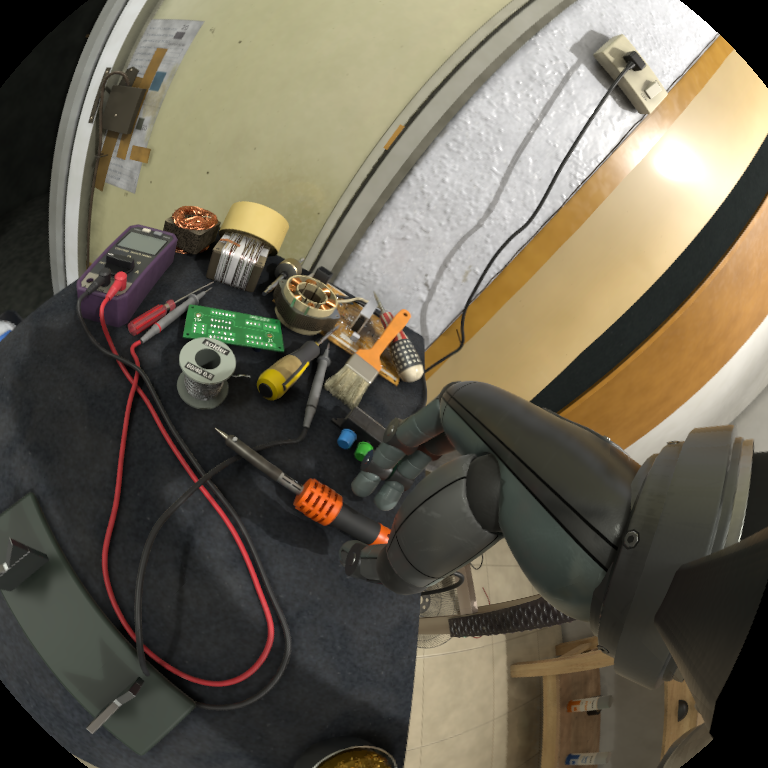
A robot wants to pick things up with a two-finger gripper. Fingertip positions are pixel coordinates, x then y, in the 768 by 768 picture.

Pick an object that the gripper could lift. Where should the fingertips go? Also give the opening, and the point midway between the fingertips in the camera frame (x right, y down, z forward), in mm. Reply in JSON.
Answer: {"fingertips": [[348, 344], [387, 390]], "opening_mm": 68, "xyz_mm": [-18, -18, 320]}

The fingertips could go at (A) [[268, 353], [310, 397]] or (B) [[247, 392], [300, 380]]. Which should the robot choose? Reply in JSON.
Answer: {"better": "A", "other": "finger_hits_object"}

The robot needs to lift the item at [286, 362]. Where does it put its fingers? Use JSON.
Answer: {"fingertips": [[271, 358], [308, 387]]}

